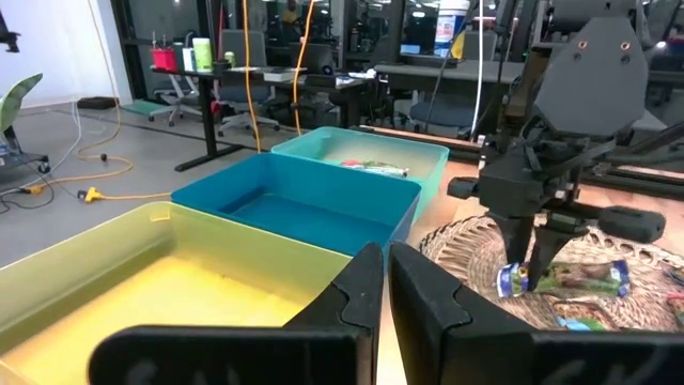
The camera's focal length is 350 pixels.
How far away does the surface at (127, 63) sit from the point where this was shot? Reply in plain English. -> The z-distance from the camera to the surface at (127, 63) is 464.4 cm.
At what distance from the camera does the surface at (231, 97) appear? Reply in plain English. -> From where the picture was taken, the surface at (231, 97) is about 336.8 cm away.
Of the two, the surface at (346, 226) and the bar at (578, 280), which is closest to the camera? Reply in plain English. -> Of the surface at (346, 226) and the bar at (578, 280), nearest the camera position is the bar at (578, 280).
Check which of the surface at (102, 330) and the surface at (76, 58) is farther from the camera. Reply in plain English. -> Checking the surface at (102, 330) against the surface at (76, 58), the farther from the camera turns out to be the surface at (76, 58).
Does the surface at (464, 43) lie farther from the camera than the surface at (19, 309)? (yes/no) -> yes
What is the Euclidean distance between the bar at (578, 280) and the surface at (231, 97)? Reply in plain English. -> Between the bar at (578, 280) and the surface at (231, 97), the distance is 346.8 cm.
